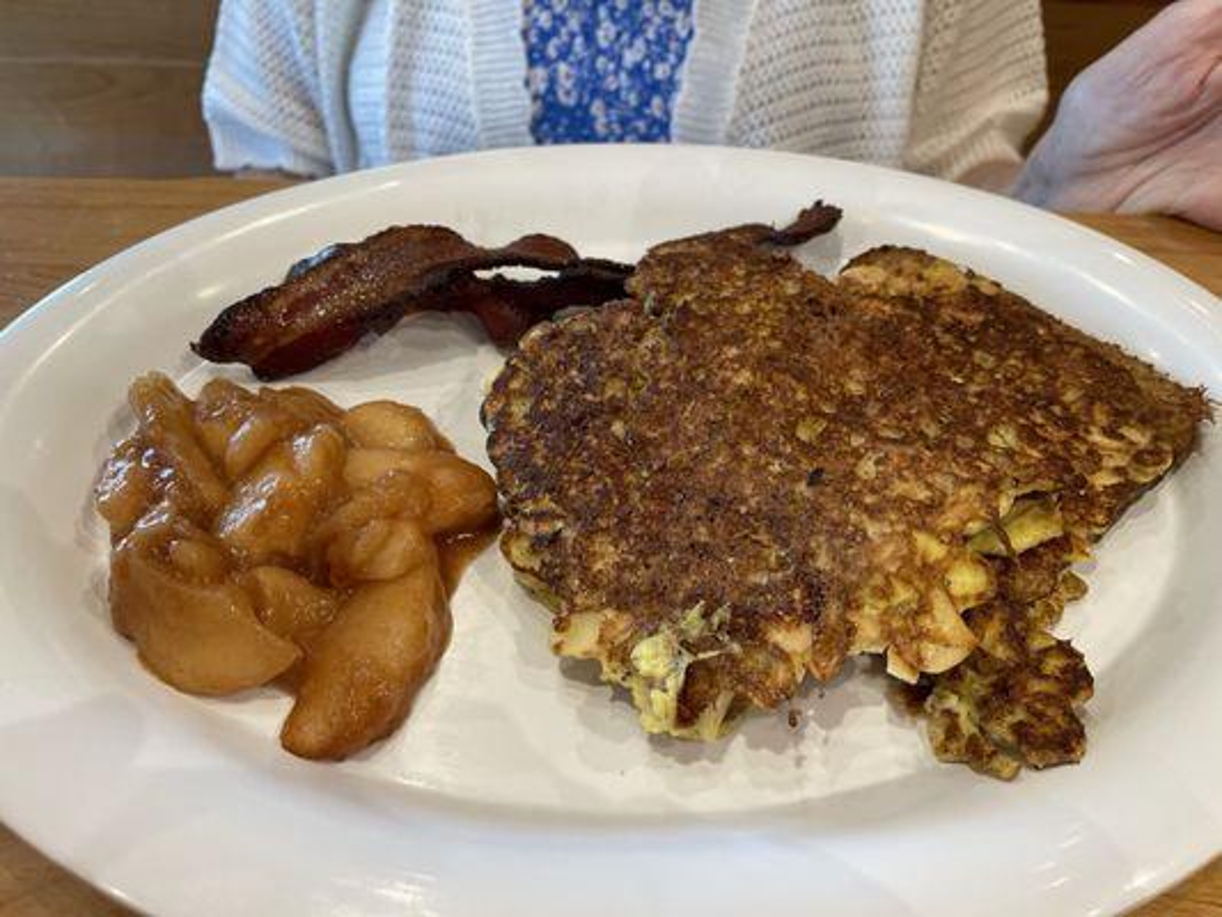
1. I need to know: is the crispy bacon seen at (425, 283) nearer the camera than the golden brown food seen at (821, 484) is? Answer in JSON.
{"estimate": false}
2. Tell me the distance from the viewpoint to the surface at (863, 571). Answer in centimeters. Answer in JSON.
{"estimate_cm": 37.5}
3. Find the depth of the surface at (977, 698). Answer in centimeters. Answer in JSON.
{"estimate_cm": 37.8}
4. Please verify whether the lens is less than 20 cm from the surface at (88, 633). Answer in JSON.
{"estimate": false}
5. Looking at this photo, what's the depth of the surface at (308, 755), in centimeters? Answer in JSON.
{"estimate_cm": 37.5}
